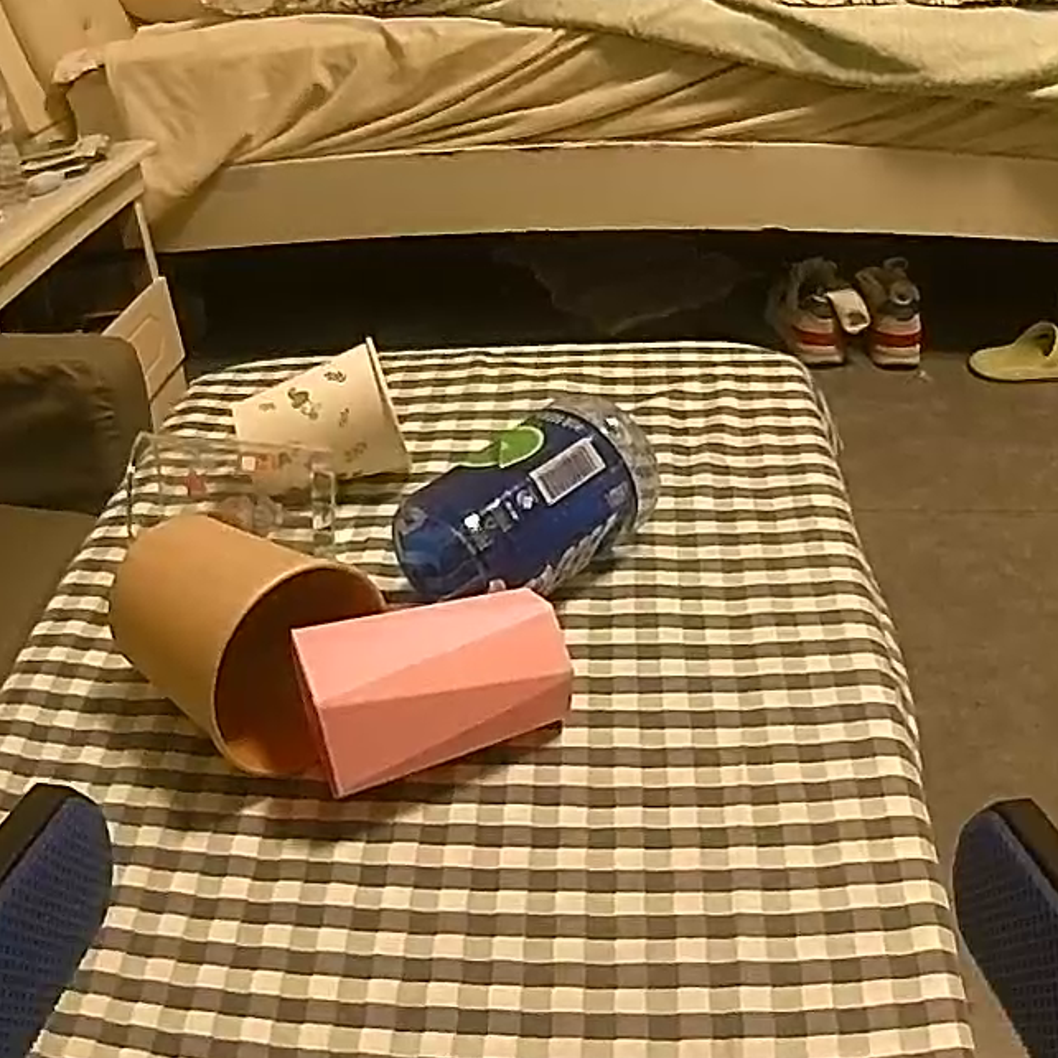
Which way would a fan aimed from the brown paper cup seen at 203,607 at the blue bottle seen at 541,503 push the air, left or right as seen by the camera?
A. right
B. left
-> A. right
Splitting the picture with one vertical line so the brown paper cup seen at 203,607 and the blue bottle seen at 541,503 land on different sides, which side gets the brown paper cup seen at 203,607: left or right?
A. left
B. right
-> A. left
